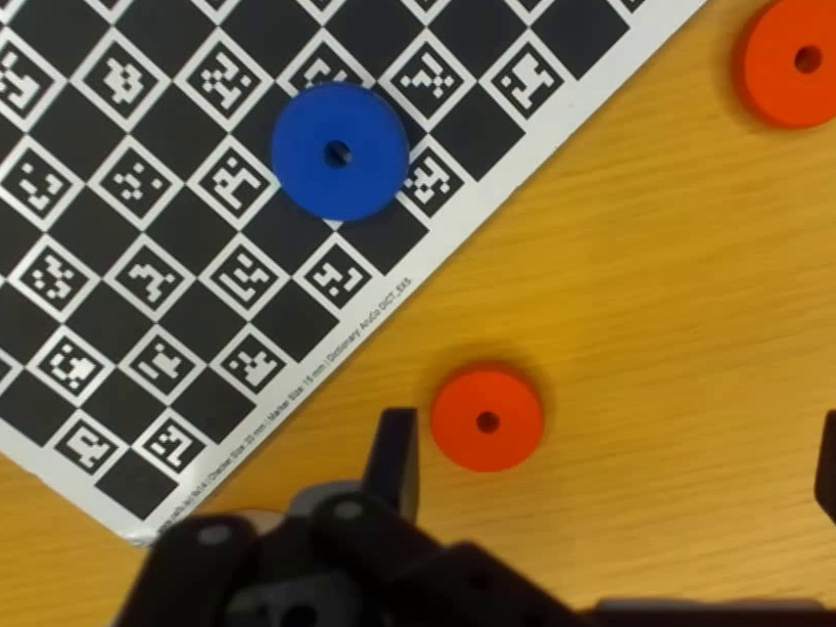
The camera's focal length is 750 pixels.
In an unmirrored copy of the camera image, which side of the blue disc at <338, 131> would the orange disc at <801, 62> appear on: right or left? -> right
Going straight to the orange disc at <801, 62> from the blue disc at <338, 131>, does the wrist move toward the image's left or right side? -> right
